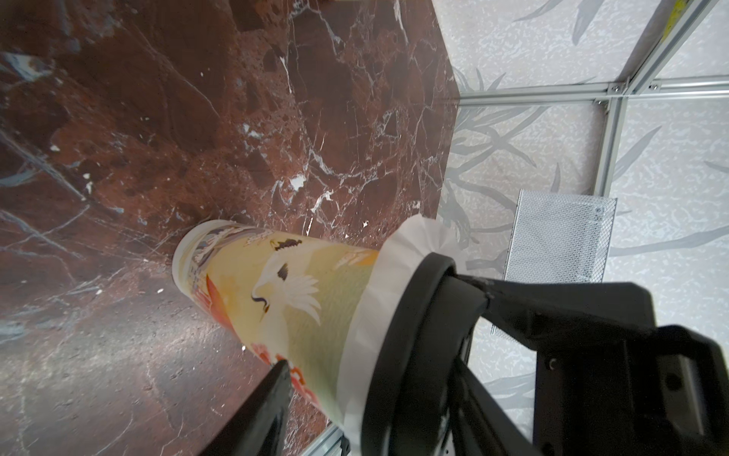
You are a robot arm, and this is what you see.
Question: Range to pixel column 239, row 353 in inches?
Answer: 9.3 inches.

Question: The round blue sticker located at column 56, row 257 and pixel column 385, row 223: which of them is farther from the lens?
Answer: No round blue sticker in this image.

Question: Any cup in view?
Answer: Yes.

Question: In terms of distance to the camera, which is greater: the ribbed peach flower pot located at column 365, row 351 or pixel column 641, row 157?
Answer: No ribbed peach flower pot in this image.

